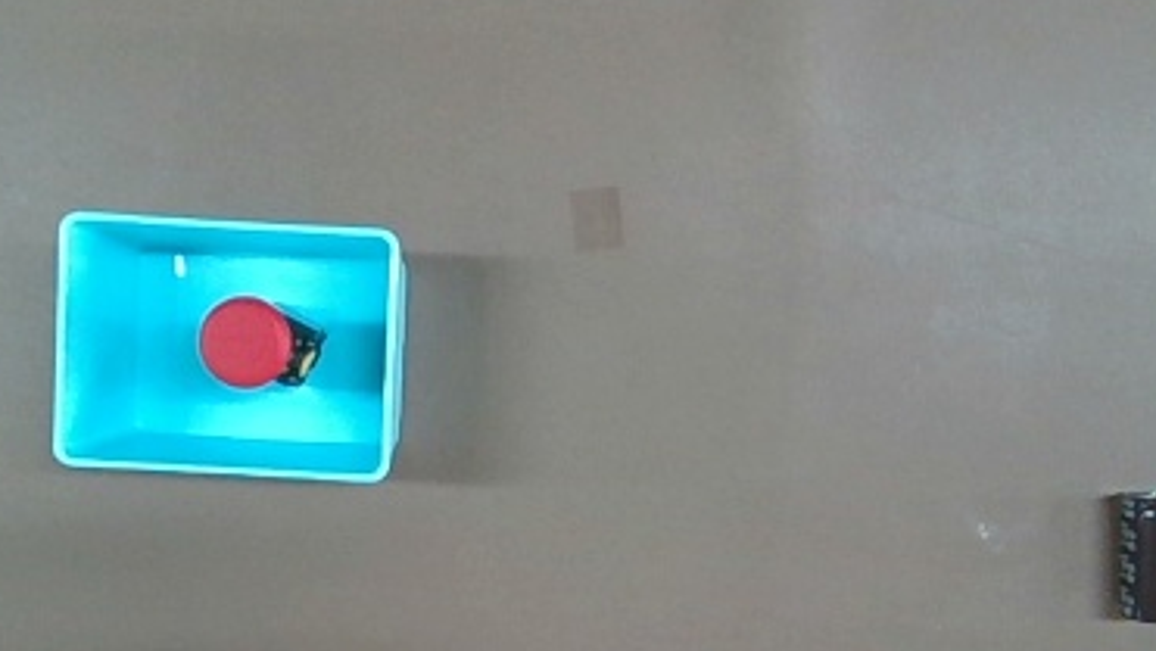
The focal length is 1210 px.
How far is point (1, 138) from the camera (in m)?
0.574
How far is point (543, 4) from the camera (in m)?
0.575
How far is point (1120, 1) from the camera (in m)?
0.582
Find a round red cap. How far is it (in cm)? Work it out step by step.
Location: (244, 334)
Opposite edges: (213, 309), (279, 376)
Apparent span = √((279 − 213)² + (376 − 309)²) = 94 px
Physical span ≈ 3.9 cm
Depth = focal length × physical span ÷ apparent span = 1210 × 3.9 ÷ 94 = 50.2 cm
